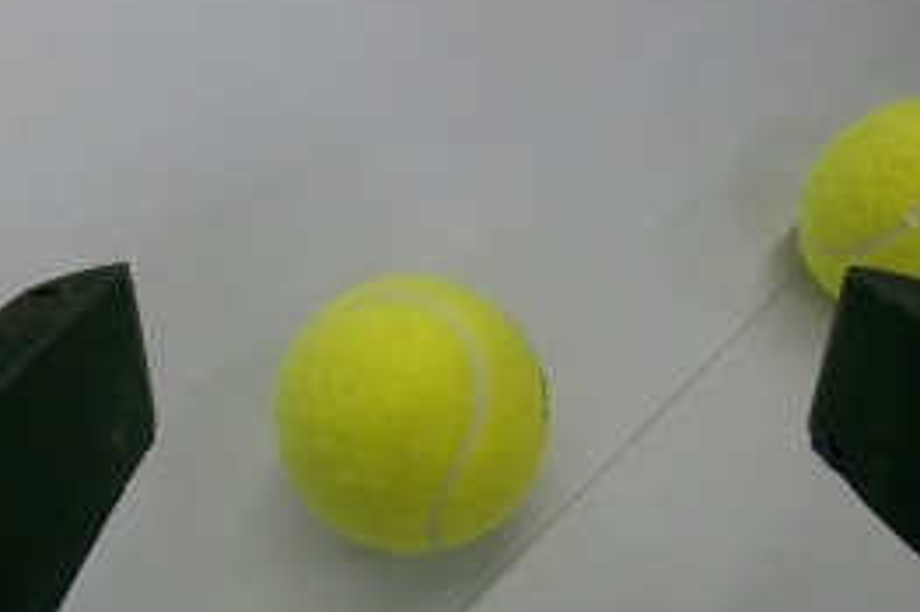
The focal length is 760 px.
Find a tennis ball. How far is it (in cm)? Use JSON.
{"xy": [411, 393], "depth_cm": 15.7}
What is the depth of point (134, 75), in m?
0.274
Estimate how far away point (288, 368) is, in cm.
17.2
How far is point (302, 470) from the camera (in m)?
0.168
